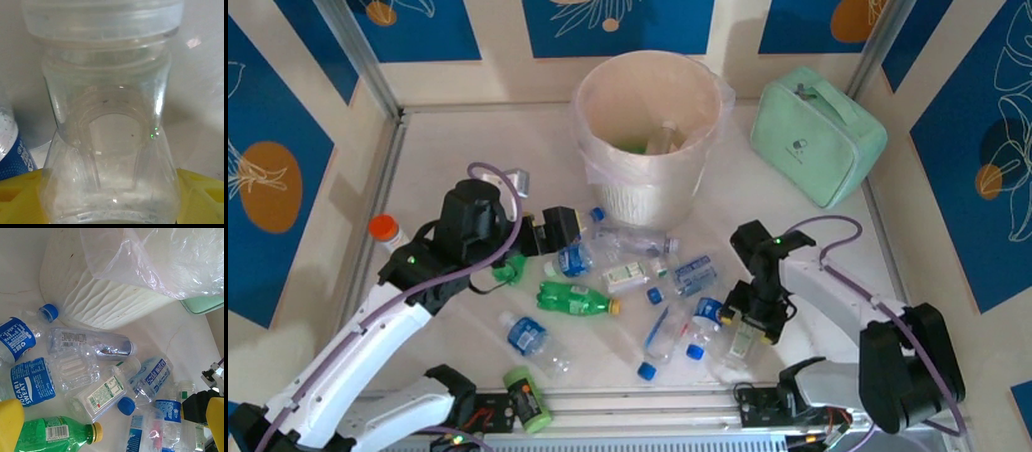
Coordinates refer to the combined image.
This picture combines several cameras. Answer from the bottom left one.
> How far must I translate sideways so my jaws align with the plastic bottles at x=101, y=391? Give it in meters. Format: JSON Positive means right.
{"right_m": -0.019}
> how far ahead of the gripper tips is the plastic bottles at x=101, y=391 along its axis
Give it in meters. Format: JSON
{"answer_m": 0.165}
